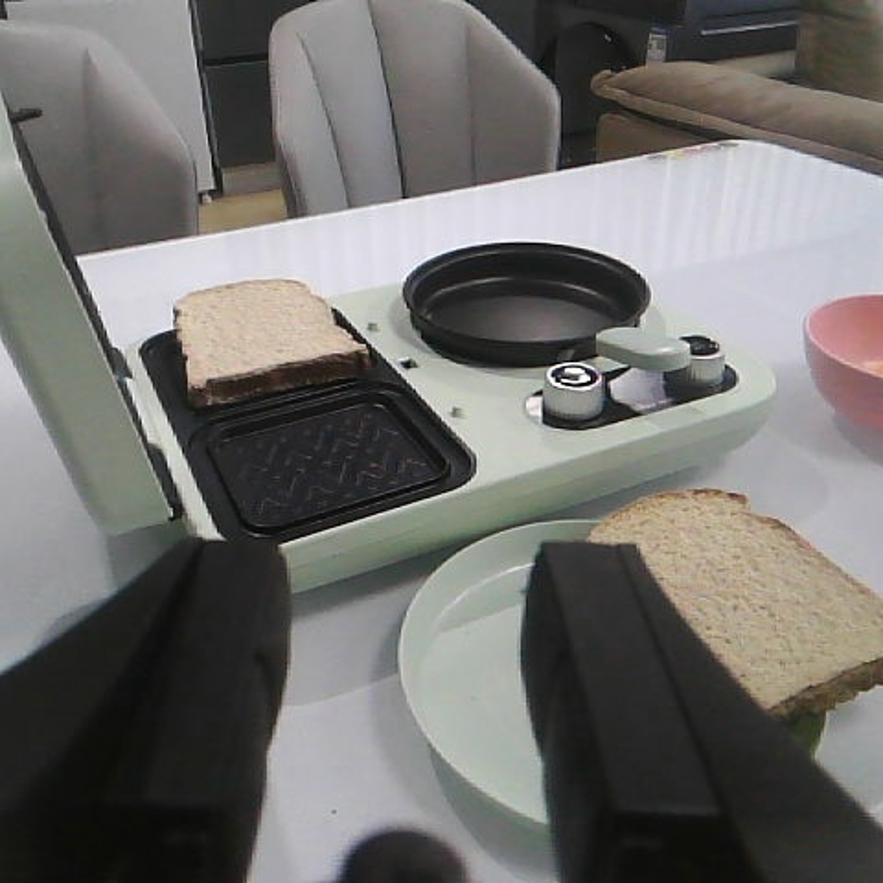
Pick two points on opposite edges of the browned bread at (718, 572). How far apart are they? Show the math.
Physical size: about 13.6 cm
Endpoints: (630, 506), (869, 687)
Apparent size = sqrt((869 - 630)^2 + (687 - 506)^2) = 300 px
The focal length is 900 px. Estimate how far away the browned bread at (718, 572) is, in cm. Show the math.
Depth = focal length * physical size / apparent size = 900 * 13.6 / 300 = 40.8 cm
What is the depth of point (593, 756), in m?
0.08
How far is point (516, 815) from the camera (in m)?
0.35
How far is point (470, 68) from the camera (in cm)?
141.7
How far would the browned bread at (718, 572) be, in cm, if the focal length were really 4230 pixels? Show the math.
Depth = focal length * physical size / apparent size = 4230 * 13.6 / 300 = 191.8 cm
